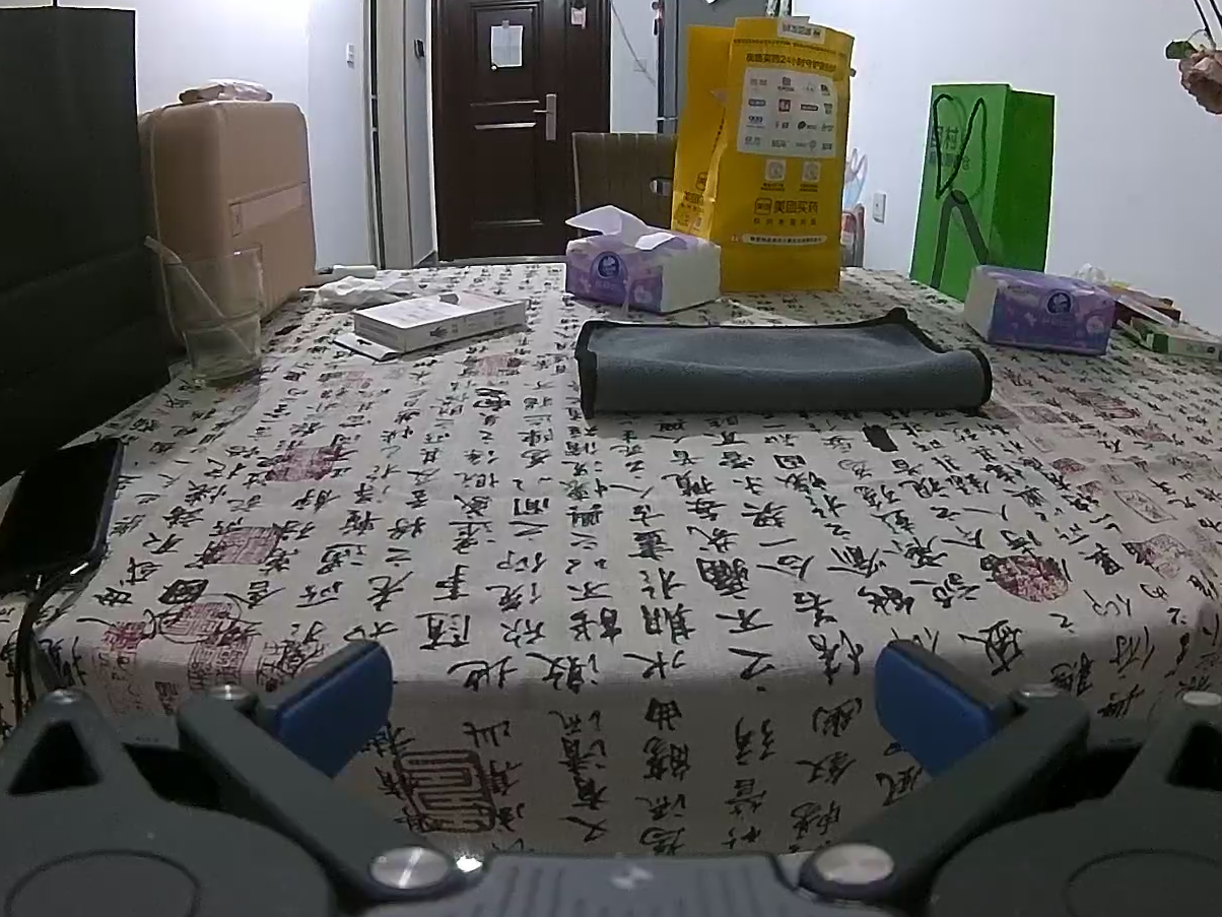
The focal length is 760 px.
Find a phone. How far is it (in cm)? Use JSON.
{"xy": [56, 510], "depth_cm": 33.8}
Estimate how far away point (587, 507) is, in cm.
38.1
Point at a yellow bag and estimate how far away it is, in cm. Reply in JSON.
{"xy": [776, 159], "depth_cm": 75.3}
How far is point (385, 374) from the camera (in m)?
0.573
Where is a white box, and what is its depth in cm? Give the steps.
Location: (436, 317)
Opposite edges: (360, 335), (526, 302)
Size in the image = √((526 − 360)² + (335 − 302)²) = 169 px
Real size ≈ 15.6 cm
Distance from the camera = focal length × real size / size in the image = 760 × 15.6 / 169 = 70.2 cm
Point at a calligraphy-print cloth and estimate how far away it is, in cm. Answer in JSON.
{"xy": [639, 535], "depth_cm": 35.9}
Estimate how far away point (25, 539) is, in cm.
31.1
